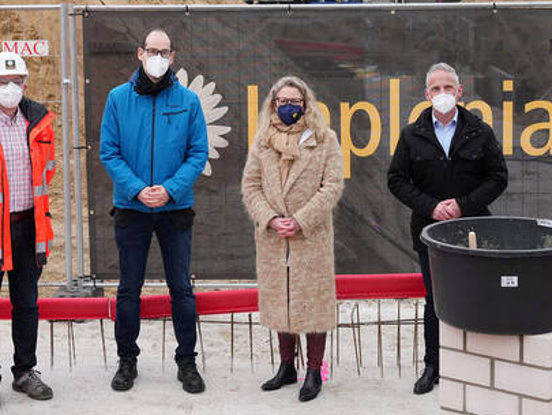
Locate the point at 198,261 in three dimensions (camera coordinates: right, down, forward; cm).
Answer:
(-58, 40, 809)

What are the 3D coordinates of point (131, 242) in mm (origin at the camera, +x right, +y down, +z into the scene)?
(-839, 201, 6277)

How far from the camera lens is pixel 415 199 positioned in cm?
615

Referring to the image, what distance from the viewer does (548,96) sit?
781 cm

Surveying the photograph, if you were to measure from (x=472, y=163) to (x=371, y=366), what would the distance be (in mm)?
1513

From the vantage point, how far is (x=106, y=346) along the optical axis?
7.29 m

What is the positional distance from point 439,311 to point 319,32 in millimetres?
3905

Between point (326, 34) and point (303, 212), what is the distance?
7.38ft

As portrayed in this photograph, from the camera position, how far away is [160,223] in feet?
20.6

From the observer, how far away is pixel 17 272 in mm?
6108

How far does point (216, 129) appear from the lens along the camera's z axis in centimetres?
793

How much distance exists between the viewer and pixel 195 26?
25.9ft

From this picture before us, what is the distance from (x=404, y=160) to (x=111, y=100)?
1742mm

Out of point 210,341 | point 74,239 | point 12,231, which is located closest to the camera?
point 12,231

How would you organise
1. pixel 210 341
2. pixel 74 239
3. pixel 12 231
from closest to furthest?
pixel 12 231, pixel 210 341, pixel 74 239

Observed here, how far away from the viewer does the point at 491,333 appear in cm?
415

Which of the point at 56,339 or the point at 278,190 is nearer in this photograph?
the point at 278,190

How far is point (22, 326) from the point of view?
20.5ft

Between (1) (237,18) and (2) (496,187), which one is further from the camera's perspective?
(1) (237,18)

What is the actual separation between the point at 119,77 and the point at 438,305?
13.9ft

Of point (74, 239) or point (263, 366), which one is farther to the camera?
point (74, 239)

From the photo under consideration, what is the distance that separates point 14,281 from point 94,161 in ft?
6.55

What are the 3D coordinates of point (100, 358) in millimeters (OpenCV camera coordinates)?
(-1136, 972, 7002)
